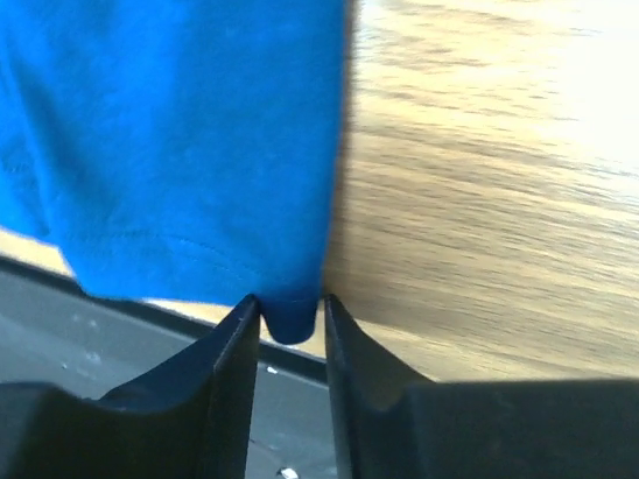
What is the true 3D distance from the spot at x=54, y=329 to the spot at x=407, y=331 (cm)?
~19.0 centimetres
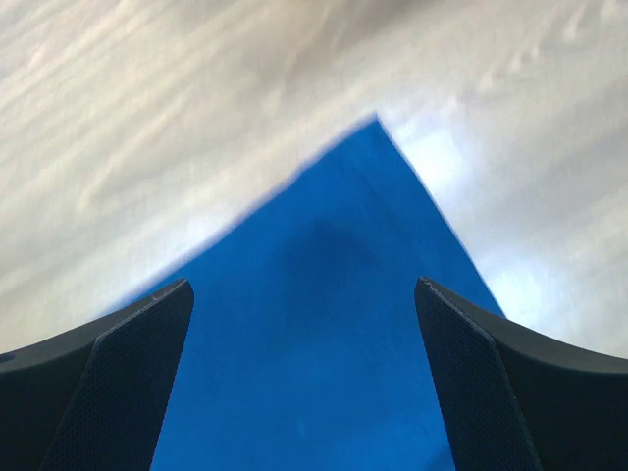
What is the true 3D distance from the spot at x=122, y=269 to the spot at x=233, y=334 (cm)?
~7.8 centimetres
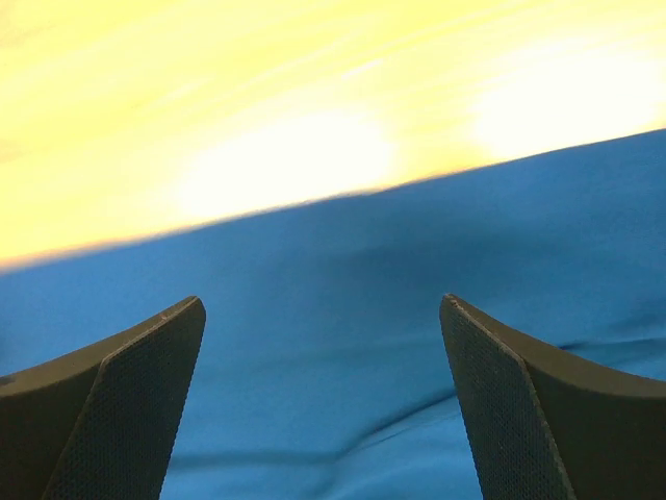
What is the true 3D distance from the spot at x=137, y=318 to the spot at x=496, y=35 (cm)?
~25.6 centimetres
